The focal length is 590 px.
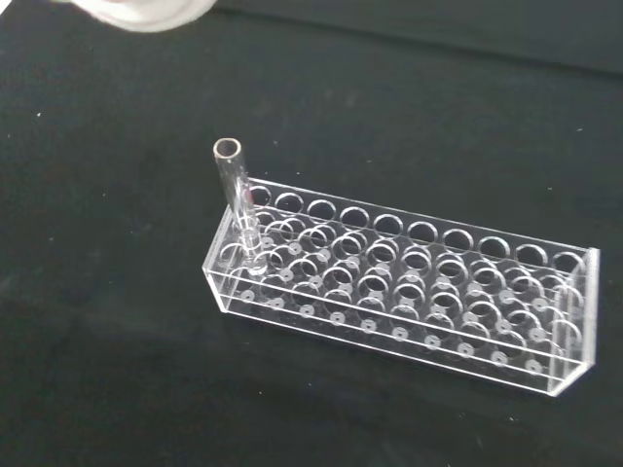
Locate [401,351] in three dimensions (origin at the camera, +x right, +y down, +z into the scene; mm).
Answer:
(64, 86, 435)

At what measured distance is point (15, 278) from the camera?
0.48 m

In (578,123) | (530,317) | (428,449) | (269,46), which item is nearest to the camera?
(428,449)

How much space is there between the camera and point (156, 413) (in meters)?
0.42

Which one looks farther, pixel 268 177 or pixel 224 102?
pixel 224 102

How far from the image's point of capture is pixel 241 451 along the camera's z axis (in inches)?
15.89

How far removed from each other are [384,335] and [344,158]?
172 millimetres

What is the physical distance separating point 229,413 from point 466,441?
0.16 m

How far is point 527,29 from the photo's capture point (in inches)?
23.94

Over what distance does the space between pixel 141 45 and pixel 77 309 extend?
292mm

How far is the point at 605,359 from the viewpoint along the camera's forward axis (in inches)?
17.01

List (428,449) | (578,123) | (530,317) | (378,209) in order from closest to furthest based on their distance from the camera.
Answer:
(428,449) < (530,317) < (378,209) < (578,123)

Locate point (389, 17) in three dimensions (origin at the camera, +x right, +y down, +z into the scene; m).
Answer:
(0.079, -0.227, 0.623)

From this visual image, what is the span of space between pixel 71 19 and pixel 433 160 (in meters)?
0.41

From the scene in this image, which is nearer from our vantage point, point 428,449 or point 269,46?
point 428,449

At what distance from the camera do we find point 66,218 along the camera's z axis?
0.51 metres

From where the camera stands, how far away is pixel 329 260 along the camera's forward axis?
47.3 centimetres

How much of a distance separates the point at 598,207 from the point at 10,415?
1.572ft

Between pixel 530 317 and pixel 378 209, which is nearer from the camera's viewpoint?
pixel 530 317

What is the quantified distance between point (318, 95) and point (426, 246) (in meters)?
0.19

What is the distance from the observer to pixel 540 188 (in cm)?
50.9

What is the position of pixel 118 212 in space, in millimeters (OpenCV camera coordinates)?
(-166, -19, 507)

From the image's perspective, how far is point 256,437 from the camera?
0.41m
